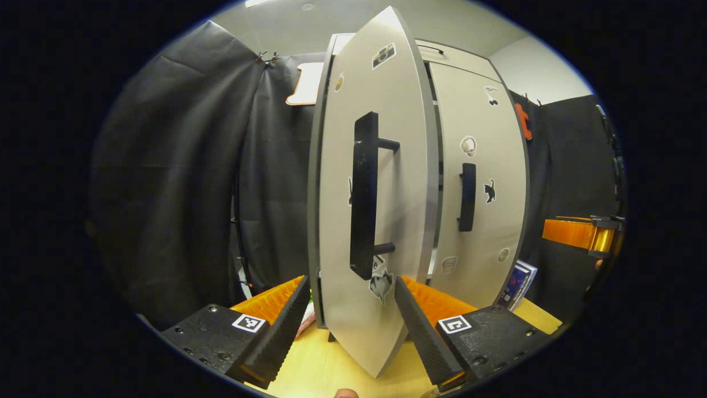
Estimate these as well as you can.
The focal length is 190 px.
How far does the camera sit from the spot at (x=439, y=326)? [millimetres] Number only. 61
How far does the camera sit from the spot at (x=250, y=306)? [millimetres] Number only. 80
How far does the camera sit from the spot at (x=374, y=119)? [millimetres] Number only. 138
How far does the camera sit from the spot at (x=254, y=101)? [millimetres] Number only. 586
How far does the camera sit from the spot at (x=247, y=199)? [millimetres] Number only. 615
